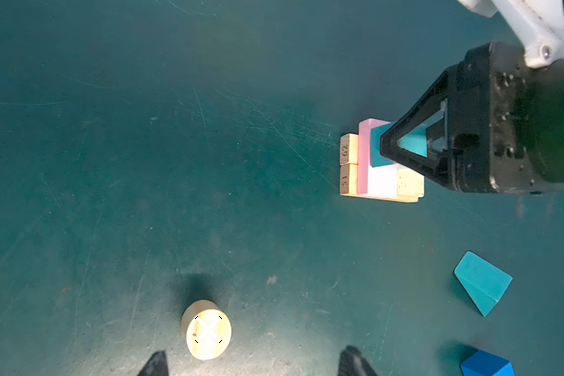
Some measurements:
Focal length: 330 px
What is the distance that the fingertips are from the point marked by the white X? The distance from the fingertips to the point marked by the white X is 134mm.
